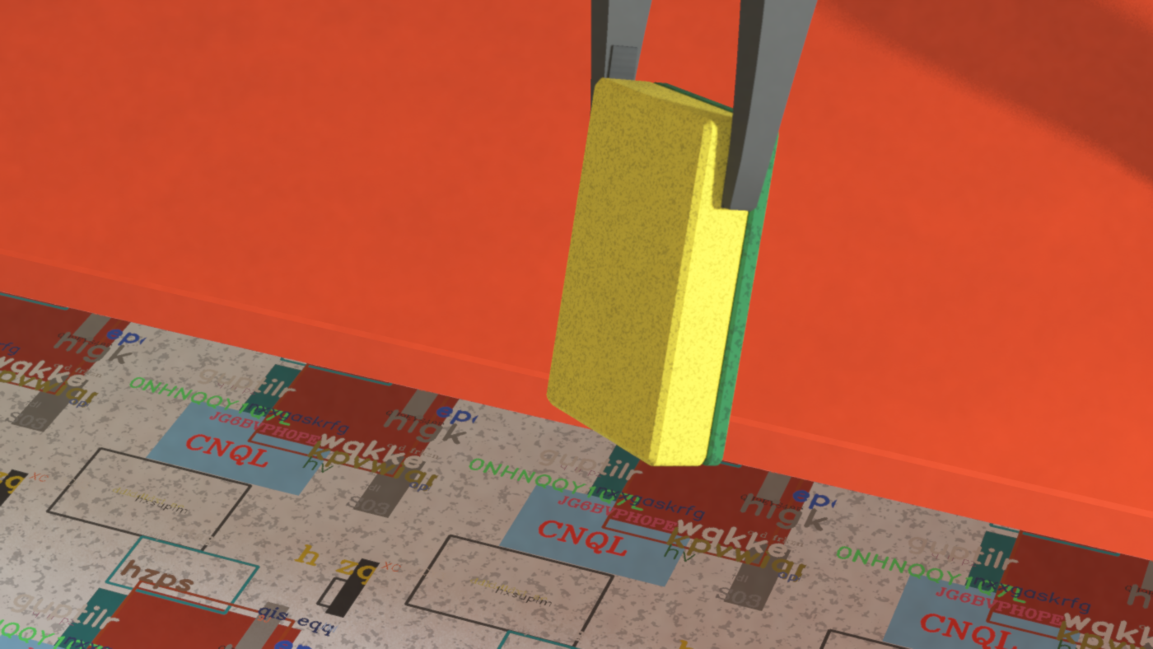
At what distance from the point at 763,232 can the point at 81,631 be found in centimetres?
97.8

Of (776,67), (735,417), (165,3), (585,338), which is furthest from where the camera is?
(165,3)

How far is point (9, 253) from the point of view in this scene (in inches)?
52.97

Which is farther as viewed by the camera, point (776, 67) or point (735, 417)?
point (735, 417)

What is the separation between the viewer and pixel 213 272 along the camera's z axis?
4.367ft

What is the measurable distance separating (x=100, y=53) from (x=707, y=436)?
0.730 metres

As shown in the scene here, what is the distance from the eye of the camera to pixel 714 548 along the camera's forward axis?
2.246m

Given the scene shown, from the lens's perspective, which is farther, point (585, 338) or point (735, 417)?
point (735, 417)

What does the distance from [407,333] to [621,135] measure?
424 millimetres

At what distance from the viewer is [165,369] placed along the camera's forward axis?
244.4cm

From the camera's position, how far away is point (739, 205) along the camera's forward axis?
842 millimetres

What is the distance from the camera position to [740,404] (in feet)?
4.088

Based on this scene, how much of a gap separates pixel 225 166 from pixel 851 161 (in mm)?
327

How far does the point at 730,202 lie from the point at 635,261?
46mm

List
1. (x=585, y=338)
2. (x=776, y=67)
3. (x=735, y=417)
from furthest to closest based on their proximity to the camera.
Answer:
(x=735, y=417)
(x=585, y=338)
(x=776, y=67)

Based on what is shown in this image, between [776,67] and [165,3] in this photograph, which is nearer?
[776,67]

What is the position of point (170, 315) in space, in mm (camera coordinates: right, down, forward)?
(-199, -4, 1328)

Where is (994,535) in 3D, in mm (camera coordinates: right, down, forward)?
(349, 176, 2261)

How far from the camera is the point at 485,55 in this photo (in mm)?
1506

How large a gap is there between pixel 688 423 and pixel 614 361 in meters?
0.036

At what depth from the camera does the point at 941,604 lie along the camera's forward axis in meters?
2.191

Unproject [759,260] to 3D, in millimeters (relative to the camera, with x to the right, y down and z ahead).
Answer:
(91, -32, 1342)

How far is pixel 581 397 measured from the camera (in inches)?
35.44
